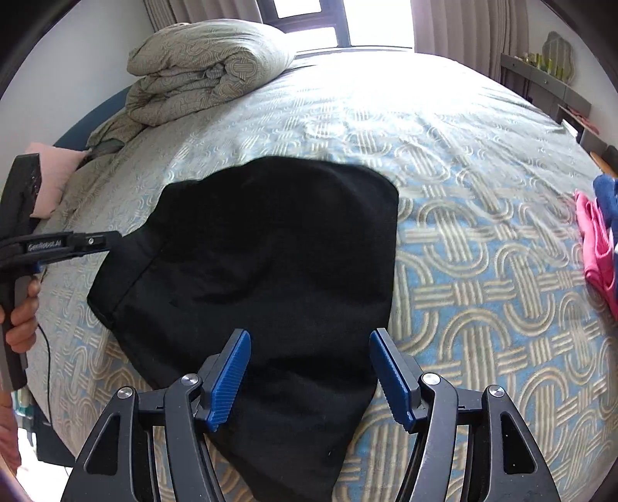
Q1. distance camera the surface at (x=233, y=262)
Use inches. Digits only.
A1. 7.2

Q2. Between the surface at (x=428, y=242) and the surface at (x=360, y=306), which is at greater depth?
A2. surface at (x=428, y=242)

Q3. Find the distance between the surface at (x=388, y=127) and the camera. Use inches. Digits only.
A3. 12.1

Q4. Is the surface at (x=263, y=317) less than 3 in out from the lens?
A4. No.

